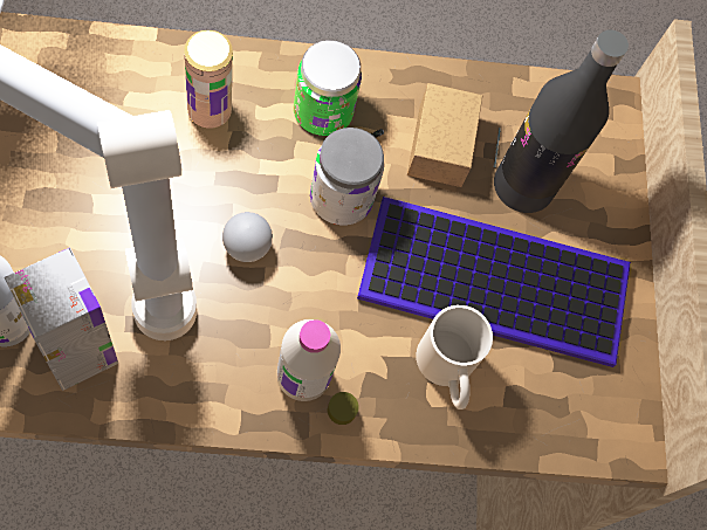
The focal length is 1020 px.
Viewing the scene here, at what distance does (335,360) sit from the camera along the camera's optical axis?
40.39 inches

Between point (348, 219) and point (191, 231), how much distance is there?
18.2 centimetres

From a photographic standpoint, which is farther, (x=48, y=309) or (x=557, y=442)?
(x=557, y=442)

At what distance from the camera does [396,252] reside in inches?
46.23

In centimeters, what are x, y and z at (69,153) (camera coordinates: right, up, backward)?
(-33.4, 13.1, -118.9)

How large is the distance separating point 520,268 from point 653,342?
0.175 metres

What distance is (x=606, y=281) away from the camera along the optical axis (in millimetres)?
1194

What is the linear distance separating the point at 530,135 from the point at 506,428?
0.322 m

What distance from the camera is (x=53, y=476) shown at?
1917 mm

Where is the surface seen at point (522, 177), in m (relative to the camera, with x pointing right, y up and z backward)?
(0.192, 0.100, -1.165)

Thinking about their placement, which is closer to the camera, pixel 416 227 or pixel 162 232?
pixel 162 232

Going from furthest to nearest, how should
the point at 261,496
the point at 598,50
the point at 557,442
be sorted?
1. the point at 261,496
2. the point at 557,442
3. the point at 598,50

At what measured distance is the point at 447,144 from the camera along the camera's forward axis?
3.917 feet

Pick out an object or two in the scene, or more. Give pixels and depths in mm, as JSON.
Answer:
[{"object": "jar", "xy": [327, 87], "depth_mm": 1144}]

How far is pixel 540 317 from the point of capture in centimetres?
116.6

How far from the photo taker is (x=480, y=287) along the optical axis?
1172mm

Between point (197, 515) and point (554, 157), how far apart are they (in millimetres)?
1133

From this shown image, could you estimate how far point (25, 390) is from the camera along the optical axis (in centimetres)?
108.0
